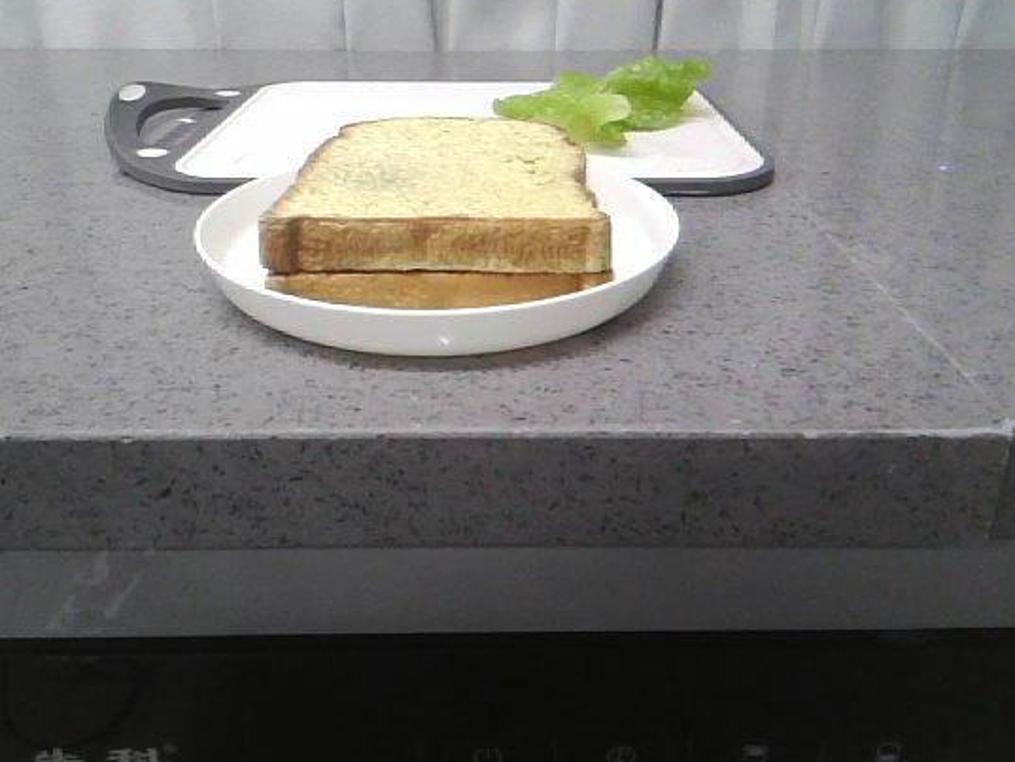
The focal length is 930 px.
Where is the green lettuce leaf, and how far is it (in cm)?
(647, 91), 54.7 cm
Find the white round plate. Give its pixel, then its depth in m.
(227, 220), 0.377 m
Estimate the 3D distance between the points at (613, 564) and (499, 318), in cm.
9.0
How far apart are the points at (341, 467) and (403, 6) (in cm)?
64.5
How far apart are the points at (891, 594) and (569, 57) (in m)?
0.628
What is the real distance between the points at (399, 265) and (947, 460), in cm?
17.3
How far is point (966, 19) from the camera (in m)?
0.837
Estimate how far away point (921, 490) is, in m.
0.265
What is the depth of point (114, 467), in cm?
26.2
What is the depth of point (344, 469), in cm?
26.2
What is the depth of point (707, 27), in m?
0.840
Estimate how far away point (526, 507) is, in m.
0.268
